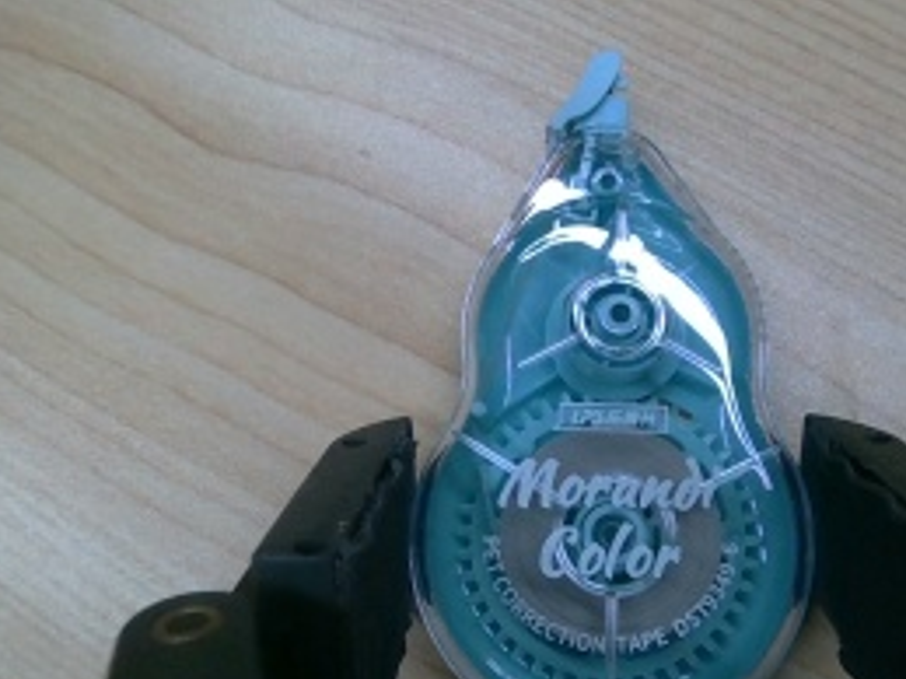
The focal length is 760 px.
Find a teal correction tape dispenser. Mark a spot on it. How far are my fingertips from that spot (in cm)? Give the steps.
Where the fingertips would meet: pixel (601, 460), depth ≈ 11.2 cm
Teal correction tape dispenser: pixel (610, 551), depth ≈ 7.9 cm
Forward = object depth − fingertip depth = 7.9 − 11.2 = -3.3 cm
Right of the fingertips ≈ -0.2 cm
Down from the fingertips ≈ 0.8 cm
Straight-line distance = √(forward² + right² + down²) = √((-3.3)² + (-0.2)² + 0.8²) = 3.4 cm
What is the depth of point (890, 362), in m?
0.113
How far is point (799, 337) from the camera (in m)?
0.114
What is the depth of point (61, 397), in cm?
11.2
